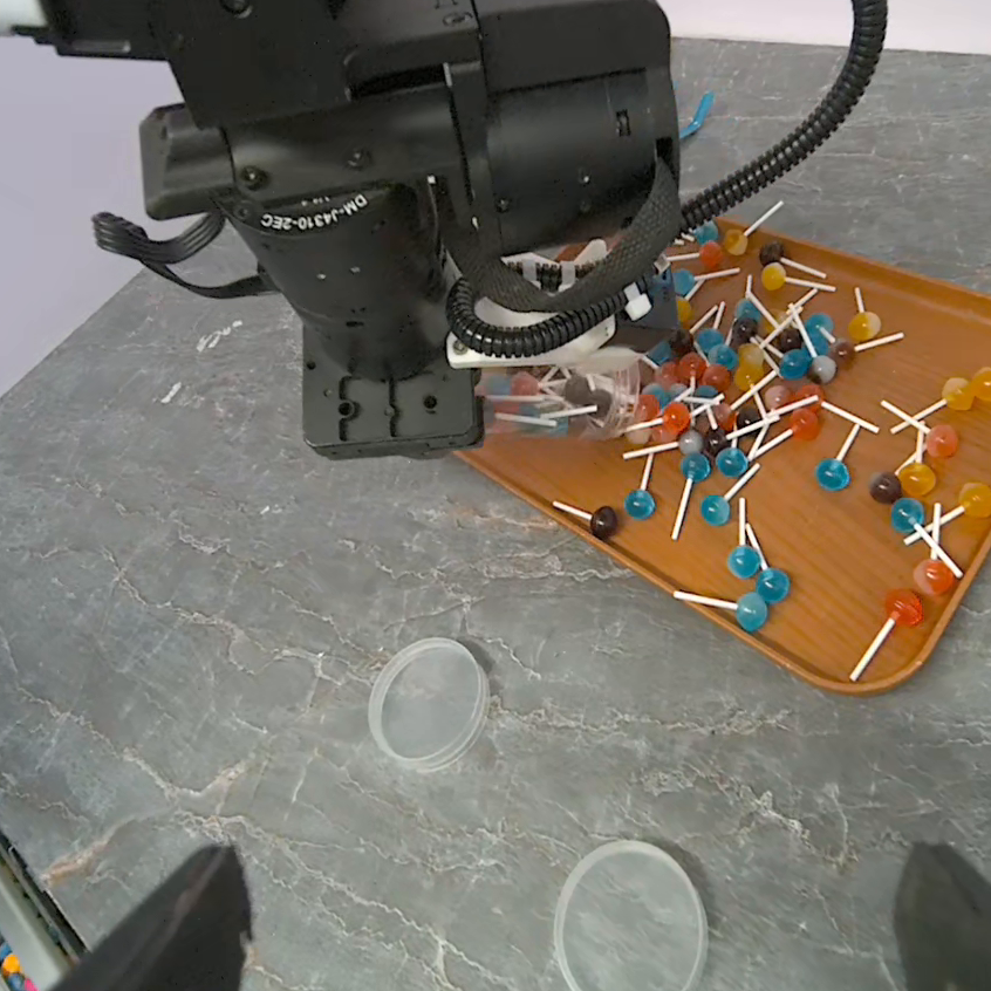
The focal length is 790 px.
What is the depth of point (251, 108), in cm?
16.3
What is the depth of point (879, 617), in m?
0.34
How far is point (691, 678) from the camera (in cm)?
34.5
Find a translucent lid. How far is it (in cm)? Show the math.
Position in the image: (633, 921)
Opposite edges: (554, 932), (705, 932)
Size in pixels = 705 − 554 = 151 px
Physical size ≈ 5.7 cm
Depth = focal length × physical size ÷ size in pixels = 790 × 5.7 ÷ 151 = 29.8 cm
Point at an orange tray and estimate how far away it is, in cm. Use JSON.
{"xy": [828, 535], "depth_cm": 36.6}
